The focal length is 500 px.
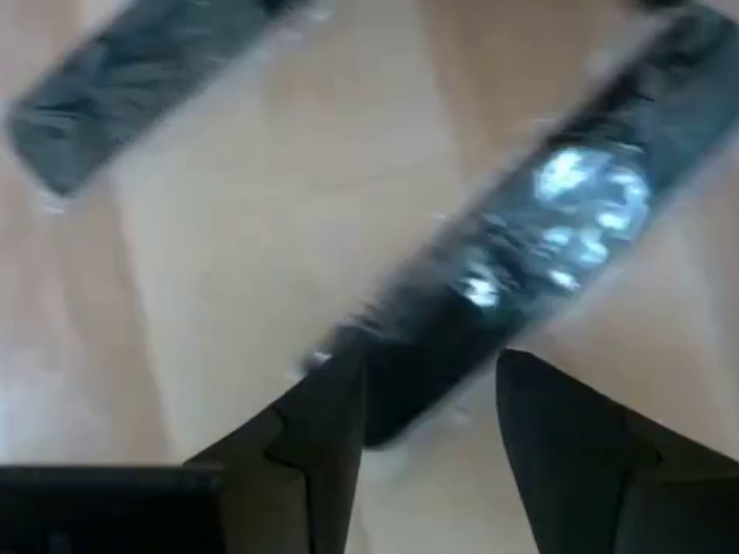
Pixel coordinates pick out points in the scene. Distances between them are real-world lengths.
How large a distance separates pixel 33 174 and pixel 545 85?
5.37 inches

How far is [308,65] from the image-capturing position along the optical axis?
0.127 m

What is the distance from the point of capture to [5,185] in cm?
14.0

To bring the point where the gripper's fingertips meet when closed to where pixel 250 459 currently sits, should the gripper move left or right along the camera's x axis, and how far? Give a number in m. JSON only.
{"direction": "left", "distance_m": 0.028}

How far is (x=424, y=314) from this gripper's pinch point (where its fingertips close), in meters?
0.013

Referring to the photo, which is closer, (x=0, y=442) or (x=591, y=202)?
(x=591, y=202)

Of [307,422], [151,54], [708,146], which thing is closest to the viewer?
[307,422]

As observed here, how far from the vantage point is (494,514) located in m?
0.113

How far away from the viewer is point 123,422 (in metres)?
0.130

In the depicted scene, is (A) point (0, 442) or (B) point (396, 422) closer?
(B) point (396, 422)

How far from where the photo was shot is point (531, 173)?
0.114 meters

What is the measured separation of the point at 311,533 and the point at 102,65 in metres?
0.129

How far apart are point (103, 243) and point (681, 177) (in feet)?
0.469

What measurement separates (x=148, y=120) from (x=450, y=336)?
9.6 cm

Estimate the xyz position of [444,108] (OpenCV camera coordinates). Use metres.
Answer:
(0.018, -0.041, 0.121)

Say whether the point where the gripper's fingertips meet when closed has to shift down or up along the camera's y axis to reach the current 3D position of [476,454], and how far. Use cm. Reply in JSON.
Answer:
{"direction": "down", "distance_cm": 2.2}

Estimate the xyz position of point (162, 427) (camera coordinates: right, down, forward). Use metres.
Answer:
(-0.052, 0.038, 0.128)

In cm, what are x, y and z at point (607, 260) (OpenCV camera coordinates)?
(5.4, -0.4, 11.2)

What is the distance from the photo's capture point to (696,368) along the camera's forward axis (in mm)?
108

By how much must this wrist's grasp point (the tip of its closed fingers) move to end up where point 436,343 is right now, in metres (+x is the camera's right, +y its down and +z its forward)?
(0.002, -0.004, 0.007)

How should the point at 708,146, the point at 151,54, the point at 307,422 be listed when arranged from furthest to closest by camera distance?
the point at 151,54 > the point at 708,146 > the point at 307,422

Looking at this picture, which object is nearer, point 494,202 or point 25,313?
point 494,202

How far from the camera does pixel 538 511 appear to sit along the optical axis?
0.269ft

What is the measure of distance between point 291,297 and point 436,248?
3.7 centimetres

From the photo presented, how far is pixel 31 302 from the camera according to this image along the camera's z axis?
0.448ft

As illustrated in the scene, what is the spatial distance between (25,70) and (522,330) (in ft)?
0.495

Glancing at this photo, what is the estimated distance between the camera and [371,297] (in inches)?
4.75
